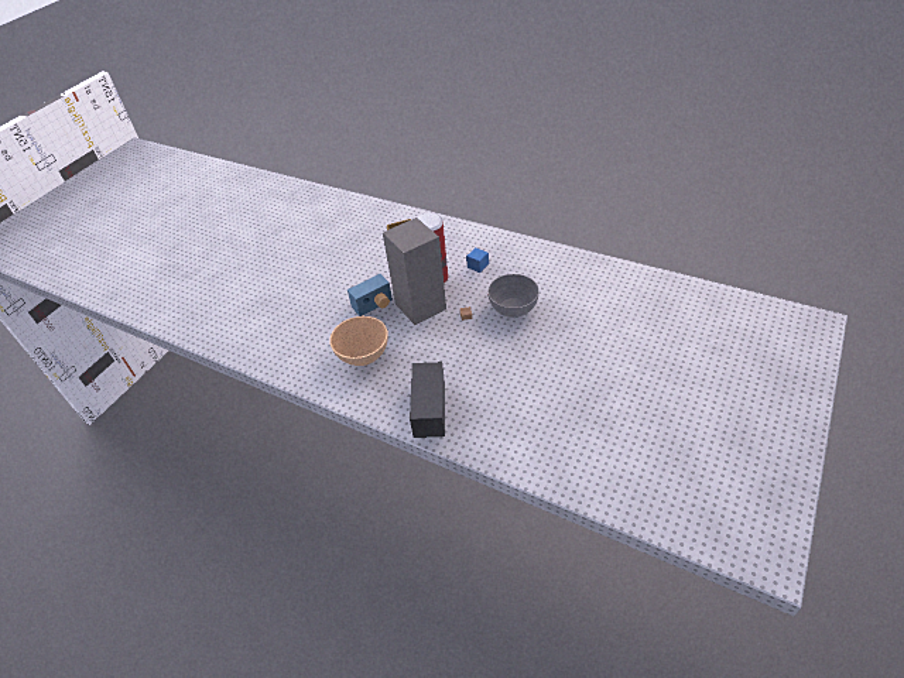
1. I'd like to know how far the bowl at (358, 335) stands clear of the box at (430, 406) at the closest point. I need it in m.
0.062
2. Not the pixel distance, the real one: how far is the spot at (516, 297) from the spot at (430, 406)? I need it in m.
0.309
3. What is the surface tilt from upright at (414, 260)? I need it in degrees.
0
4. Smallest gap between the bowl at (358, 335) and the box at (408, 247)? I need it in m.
0.060
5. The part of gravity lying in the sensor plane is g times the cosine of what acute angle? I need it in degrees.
46
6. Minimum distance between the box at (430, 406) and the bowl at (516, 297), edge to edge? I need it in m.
0.157
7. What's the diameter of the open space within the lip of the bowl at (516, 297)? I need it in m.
0.084
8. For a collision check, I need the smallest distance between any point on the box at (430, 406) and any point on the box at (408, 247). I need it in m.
0.129
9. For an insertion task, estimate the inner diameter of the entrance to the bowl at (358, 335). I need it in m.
0.090
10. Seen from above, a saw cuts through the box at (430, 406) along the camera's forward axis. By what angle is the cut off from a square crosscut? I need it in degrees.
89
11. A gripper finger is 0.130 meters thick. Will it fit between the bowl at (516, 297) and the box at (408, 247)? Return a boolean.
False
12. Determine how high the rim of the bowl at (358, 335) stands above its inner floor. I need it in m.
0.047
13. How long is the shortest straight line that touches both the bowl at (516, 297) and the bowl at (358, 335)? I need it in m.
0.185
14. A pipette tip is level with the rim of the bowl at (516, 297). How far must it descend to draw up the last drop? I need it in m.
0.040
